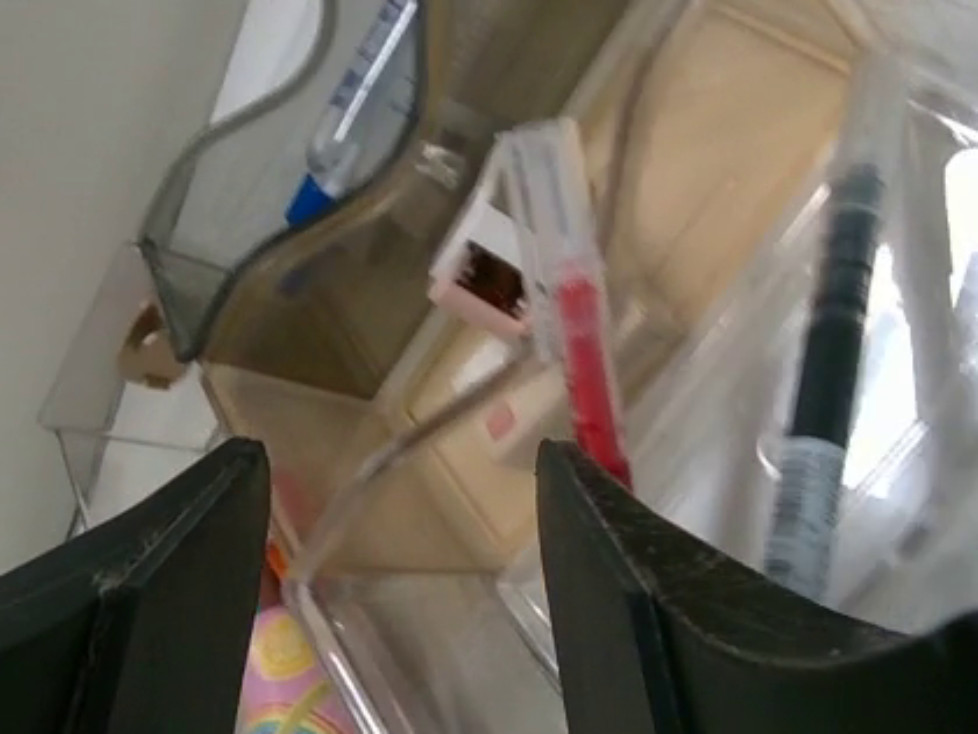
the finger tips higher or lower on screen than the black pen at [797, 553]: higher
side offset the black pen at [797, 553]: 0.059 m right
